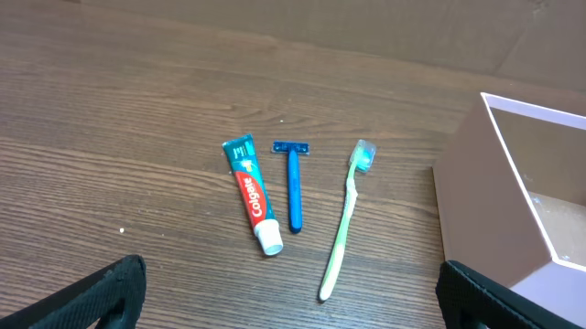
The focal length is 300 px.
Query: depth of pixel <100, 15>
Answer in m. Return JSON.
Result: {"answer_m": 0.526}
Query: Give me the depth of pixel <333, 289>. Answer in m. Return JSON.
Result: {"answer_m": 0.233}
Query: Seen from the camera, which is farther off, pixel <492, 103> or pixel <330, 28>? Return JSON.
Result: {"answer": "pixel <330, 28>"}
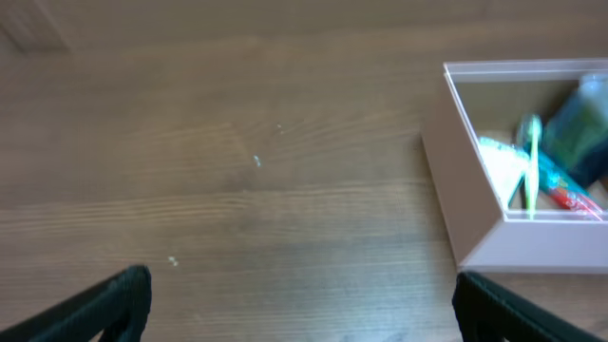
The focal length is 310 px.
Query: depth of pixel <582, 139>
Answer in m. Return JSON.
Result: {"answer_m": 0.308}
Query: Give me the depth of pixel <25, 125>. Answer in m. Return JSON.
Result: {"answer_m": 0.463}
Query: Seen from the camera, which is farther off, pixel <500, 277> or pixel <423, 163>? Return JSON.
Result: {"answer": "pixel <423, 163>"}
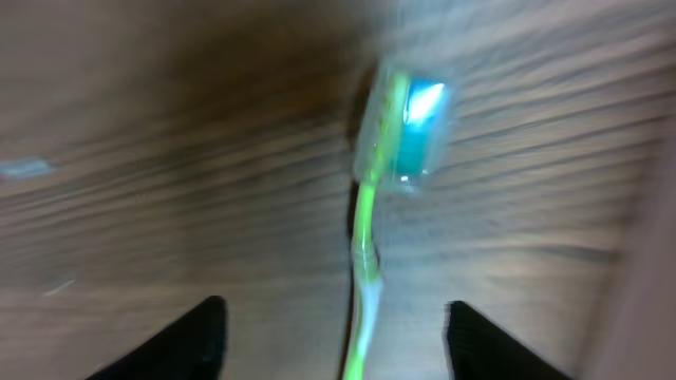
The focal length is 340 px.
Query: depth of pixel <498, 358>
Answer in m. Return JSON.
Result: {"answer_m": 0.065}
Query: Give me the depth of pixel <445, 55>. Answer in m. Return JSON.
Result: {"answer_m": 0.102}
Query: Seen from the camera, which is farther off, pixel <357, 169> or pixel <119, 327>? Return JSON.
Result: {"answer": "pixel <119, 327>"}
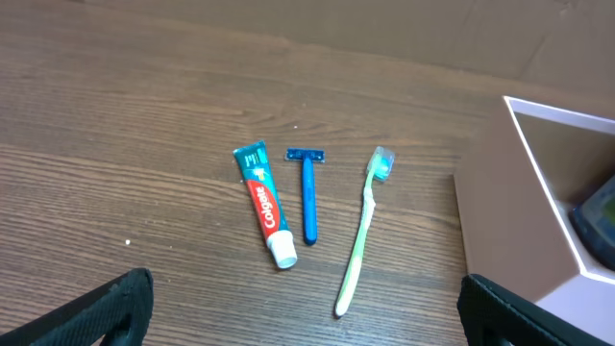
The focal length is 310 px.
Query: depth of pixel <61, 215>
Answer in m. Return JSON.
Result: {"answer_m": 0.250}
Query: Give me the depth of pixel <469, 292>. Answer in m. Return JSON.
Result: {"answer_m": 0.090}
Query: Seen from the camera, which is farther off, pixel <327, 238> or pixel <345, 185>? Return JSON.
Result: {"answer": "pixel <345, 185>"}
